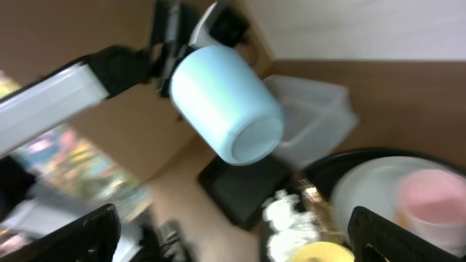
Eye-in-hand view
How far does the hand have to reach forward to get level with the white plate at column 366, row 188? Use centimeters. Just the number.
27.3
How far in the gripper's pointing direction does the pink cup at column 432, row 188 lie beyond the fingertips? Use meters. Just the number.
0.179
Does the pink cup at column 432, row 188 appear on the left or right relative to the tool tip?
right
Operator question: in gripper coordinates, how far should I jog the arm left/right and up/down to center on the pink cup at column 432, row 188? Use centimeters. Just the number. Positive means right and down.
(26.5, 12.7)
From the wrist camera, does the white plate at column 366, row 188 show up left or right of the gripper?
right
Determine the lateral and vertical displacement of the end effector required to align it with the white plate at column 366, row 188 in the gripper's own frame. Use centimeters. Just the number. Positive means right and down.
(24.4, 20.1)
